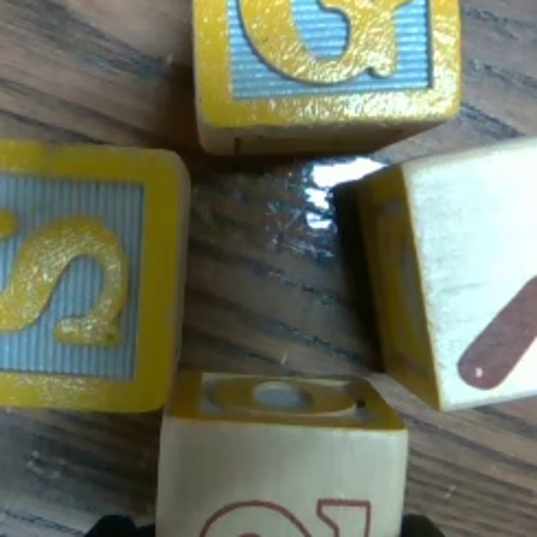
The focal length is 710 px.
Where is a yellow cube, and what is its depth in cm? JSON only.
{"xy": [49, 224], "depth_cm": 7.9}
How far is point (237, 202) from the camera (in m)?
0.110
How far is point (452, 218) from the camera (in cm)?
8.1
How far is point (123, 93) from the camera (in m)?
0.107
